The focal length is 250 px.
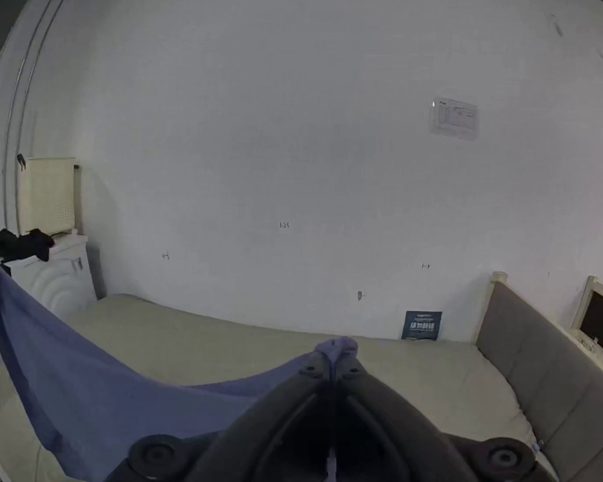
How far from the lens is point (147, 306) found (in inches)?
46.11

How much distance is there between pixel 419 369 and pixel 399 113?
99.3cm

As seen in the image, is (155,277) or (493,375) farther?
(155,277)

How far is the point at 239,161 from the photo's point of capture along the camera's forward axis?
1005mm

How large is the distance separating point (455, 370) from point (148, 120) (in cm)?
178.7

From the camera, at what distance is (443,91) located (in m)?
0.781

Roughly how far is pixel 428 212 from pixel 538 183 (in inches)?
23.61

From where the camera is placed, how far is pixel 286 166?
0.974 metres

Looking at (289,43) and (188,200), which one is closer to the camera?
(289,43)

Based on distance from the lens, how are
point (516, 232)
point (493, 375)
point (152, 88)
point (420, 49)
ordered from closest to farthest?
1. point (493, 375)
2. point (420, 49)
3. point (516, 232)
4. point (152, 88)

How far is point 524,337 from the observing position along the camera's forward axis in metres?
0.558

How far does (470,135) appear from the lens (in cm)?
80.0

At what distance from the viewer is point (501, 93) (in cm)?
71.5

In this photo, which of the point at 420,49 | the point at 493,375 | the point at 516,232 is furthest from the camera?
the point at 516,232

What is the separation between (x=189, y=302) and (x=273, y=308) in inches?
18.22

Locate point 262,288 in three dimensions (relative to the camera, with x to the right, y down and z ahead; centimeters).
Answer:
(-17.9, 21.3, 109.9)

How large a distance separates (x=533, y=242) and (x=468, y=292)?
16.46 inches

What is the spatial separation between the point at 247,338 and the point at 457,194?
3.483 ft

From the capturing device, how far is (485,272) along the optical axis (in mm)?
897

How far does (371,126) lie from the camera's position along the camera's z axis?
87.9cm

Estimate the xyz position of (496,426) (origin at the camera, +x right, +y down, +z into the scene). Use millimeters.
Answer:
(538, 541, 421)

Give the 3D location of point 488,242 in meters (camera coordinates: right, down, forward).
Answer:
(0.801, 0.002, 0.871)

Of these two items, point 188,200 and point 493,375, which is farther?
point 188,200
